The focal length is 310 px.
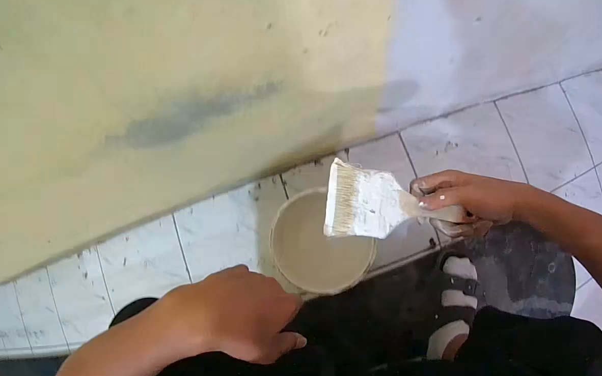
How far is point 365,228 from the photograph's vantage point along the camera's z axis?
13.27 inches

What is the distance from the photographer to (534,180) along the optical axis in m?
0.663

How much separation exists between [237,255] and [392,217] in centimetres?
48.6

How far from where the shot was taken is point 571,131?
2.218ft

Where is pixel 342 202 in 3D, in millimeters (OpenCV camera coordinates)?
(47, 17, 348)

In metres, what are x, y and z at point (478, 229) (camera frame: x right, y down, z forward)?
(0.405, 0.094, 0.632)

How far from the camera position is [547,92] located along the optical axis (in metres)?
0.703

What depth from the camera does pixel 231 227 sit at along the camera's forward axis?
29.14 inches

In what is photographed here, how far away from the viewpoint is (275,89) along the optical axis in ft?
1.223

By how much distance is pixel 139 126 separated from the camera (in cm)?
33.4

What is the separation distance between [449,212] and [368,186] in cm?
9.7

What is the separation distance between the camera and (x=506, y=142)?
2.277 feet

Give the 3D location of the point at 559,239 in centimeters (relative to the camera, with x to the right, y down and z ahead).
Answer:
(28.7, 5.6, 25.7)

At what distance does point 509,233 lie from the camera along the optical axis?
0.612 m

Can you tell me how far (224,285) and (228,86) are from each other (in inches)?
8.41
